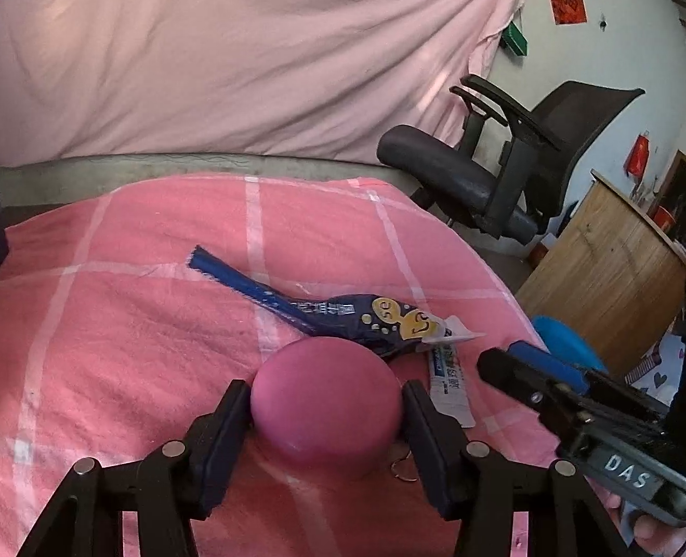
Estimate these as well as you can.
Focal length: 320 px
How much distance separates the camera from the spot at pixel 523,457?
Approx. 132 millimeters.
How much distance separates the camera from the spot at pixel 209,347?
Approx. 123 millimeters.
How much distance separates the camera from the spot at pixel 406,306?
Approx. 172 millimeters.
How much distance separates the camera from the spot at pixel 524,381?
Approx. 124 millimeters.
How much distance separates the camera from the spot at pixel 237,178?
Approx. 221 millimeters.
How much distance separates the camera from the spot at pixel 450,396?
Approx. 151 millimeters.
